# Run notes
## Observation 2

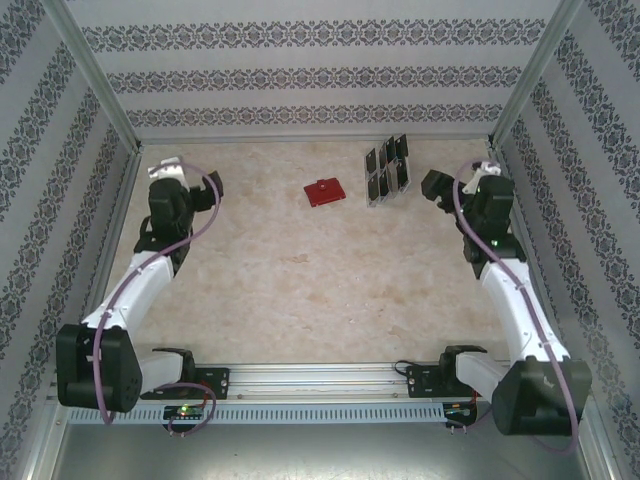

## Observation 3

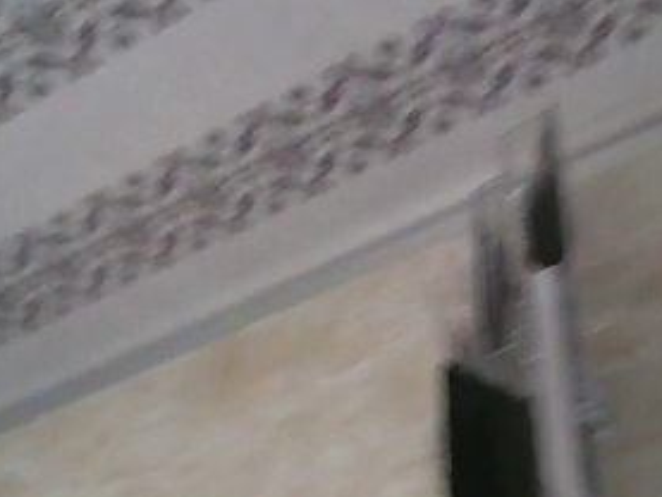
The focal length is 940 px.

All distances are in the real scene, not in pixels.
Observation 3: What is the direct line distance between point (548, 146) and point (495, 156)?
18cm or so.
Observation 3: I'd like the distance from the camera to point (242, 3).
Estimated at 51cm.
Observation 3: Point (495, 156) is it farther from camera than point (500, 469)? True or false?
true
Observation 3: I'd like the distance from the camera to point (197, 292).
Close to 64cm.
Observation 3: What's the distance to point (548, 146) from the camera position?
Close to 37cm.
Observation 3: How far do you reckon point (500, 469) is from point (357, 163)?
The distance is about 32cm.
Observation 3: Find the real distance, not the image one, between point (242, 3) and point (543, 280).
I'd say 27cm.
